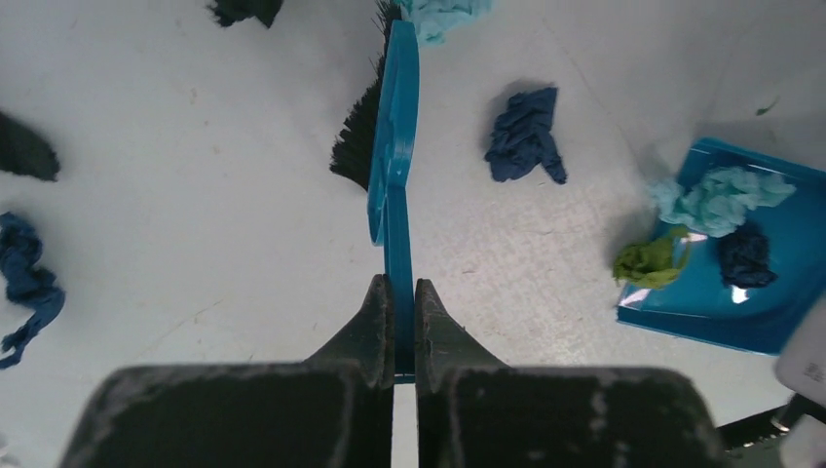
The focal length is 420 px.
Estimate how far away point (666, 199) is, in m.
0.24
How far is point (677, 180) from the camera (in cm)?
24.3
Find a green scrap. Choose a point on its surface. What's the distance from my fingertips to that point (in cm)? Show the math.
Where the fingertips would meet: at (410, 285), depth ≈ 14.9 cm
Green scrap: at (648, 262), depth ≈ 25.2 cm
Ahead = object depth - fingertip depth = 25.2 - 14.9 = 10.3 cm
Right of the fingertips ≈ 14.2 cm
Down from the fingertips ≈ -0.1 cm
Straight-line distance = √(ahead² + right² + down²) = √(10.3² + 14.2² + (-0.1)²) = 17.5 cm
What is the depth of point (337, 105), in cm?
22.5
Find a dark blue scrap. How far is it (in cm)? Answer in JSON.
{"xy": [746, 256], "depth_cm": 24.6}
